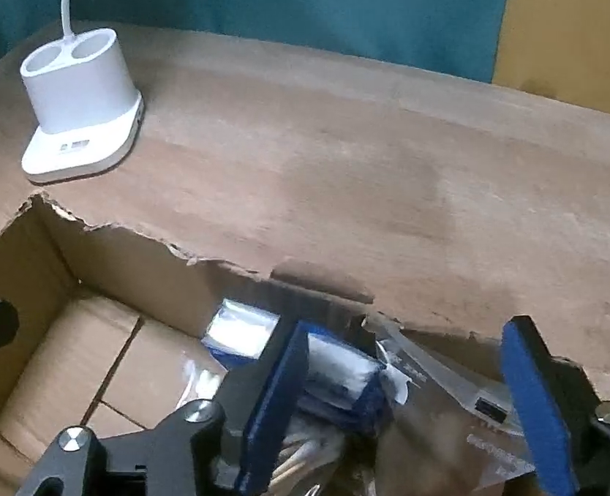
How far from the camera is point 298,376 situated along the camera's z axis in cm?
10.6

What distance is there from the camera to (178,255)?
171 mm

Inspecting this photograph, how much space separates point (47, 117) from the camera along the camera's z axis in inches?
12.50

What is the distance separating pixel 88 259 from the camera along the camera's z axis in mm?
216

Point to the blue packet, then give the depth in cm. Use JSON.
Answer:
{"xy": [330, 379], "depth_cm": 12.7}

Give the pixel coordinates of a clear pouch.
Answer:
(447, 429)

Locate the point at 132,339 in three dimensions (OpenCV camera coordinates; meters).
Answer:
(-0.092, 0.049, 0.224)

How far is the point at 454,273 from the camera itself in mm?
232

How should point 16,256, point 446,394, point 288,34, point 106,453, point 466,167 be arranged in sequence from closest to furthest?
point 106,453
point 446,394
point 16,256
point 466,167
point 288,34

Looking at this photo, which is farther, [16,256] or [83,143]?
[83,143]

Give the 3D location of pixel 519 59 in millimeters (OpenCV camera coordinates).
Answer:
(168, -152, 310)

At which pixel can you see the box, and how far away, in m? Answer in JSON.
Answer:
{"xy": [44, 314], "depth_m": 0.225}

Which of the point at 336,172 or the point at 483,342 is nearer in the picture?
the point at 483,342

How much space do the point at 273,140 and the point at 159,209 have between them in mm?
96

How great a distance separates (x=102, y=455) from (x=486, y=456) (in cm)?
9.9

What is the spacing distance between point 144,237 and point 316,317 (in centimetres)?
7.7

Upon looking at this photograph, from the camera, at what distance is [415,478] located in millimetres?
130

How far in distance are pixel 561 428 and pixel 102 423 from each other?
205 millimetres

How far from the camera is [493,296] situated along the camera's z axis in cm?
22.0

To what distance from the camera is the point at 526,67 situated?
1.024 feet

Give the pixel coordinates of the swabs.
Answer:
(279, 489)
